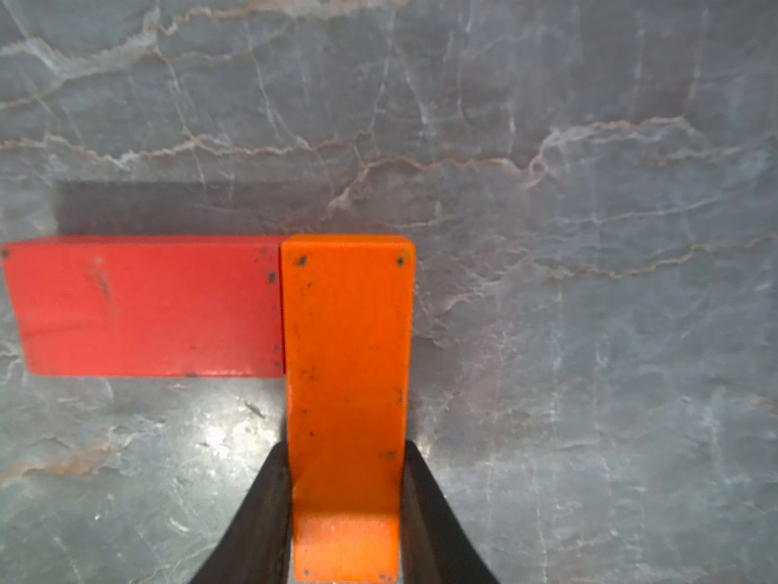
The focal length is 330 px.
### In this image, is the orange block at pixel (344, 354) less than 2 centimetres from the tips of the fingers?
No.

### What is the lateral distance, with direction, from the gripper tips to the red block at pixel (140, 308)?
Left 4.7 centimetres.

